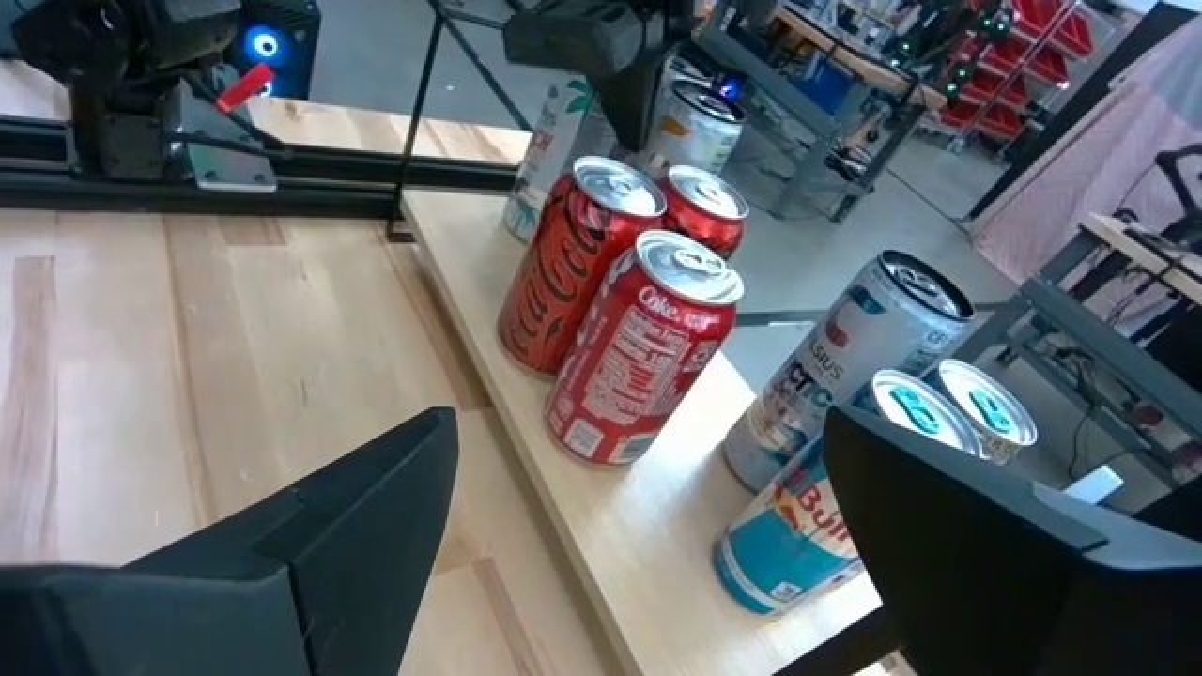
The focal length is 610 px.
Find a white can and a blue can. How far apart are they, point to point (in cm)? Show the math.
White can: at (898, 316), depth ≈ 29.2 cm
Blue can: at (785, 547), depth ≈ 28.4 cm
Gap in the image plane ≈ 12.2 cm
Depth gap = 29.2 - 28.4 = 0.8 cm
Total distance = √(gap in the image plane² + depth gap²) = √(12.2² + 0.8²) = 12.2 cm
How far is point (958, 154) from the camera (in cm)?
566.6
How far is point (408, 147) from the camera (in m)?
0.448
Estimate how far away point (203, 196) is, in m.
0.417
